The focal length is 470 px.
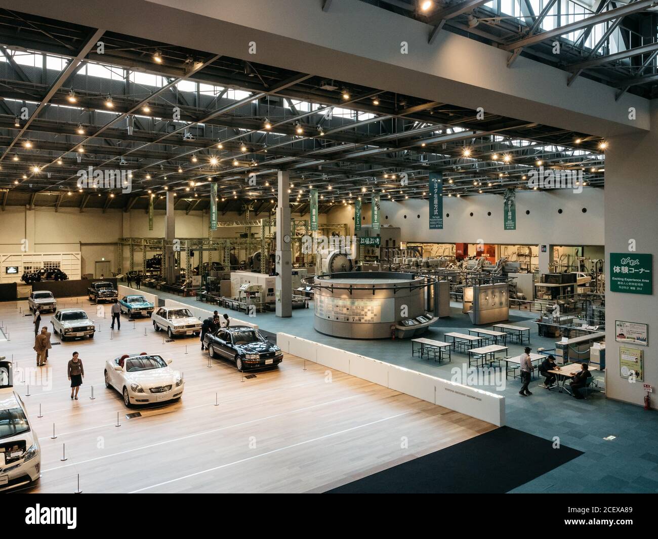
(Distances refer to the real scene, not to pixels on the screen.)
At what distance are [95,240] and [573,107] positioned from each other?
43019mm

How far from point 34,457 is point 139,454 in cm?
192

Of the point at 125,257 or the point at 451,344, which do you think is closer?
the point at 451,344

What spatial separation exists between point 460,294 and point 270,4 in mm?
28330

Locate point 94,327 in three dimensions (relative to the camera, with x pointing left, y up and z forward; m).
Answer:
(10.94, -2.70, 21.95)

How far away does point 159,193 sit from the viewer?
1599 inches

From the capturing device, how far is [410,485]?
7.83 meters

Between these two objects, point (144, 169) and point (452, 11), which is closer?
point (452, 11)

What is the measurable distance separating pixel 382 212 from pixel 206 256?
819 inches

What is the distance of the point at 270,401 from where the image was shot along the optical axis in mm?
12508

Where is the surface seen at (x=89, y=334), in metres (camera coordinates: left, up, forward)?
(10.43, -2.84, 20.44)

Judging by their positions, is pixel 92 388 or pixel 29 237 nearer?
pixel 92 388

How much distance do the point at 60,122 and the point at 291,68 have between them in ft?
38.3

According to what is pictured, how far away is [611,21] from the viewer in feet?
34.2

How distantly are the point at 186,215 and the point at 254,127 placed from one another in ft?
118

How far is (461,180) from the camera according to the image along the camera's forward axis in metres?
32.5

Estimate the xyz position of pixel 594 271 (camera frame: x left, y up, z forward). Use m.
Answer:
(-19.92, -0.11, 35.25)

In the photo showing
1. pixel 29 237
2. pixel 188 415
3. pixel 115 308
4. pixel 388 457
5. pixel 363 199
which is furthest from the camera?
pixel 363 199

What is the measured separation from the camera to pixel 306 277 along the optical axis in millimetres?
33406

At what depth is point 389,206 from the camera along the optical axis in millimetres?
52000

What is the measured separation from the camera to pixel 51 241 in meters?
41.3

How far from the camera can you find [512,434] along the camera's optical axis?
10062 millimetres
